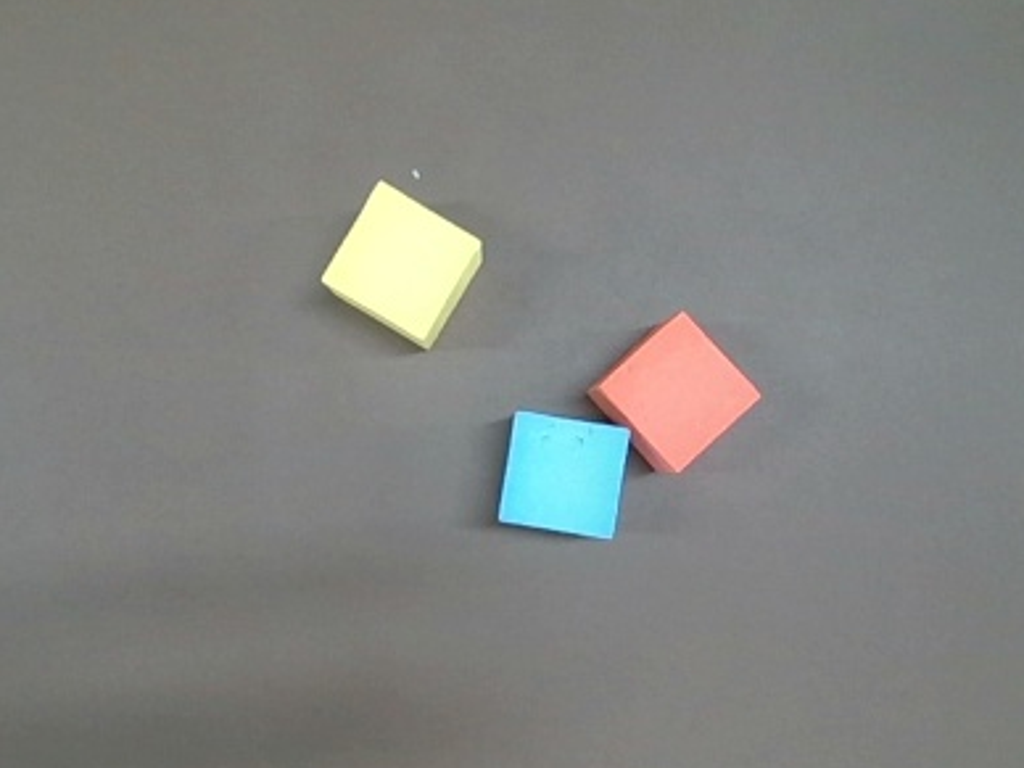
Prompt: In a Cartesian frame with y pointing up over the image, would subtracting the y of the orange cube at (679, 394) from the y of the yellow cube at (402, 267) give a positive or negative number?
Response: positive

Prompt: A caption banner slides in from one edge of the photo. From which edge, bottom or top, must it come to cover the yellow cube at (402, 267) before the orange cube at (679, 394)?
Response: top

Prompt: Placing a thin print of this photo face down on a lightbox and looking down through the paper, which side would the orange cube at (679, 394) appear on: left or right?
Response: left

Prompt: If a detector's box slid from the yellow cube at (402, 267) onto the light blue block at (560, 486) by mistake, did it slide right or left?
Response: right

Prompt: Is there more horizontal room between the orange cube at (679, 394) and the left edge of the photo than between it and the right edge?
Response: yes

